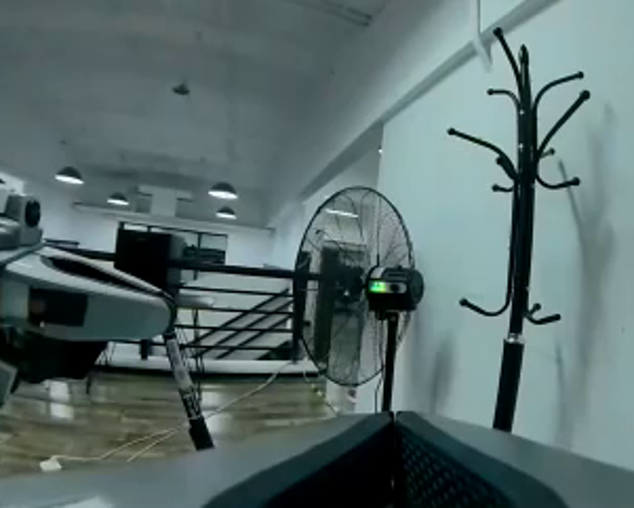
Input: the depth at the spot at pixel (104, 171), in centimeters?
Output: About 607.7 cm.
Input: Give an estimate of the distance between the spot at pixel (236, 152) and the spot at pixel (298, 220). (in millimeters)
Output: About 1778 mm.
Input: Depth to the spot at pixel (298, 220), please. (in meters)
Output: About 4.759 m.
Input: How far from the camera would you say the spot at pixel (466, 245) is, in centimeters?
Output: About 109.1 cm.
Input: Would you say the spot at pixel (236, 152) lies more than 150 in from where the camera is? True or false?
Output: True.
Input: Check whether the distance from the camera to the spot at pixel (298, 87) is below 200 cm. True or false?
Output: False.
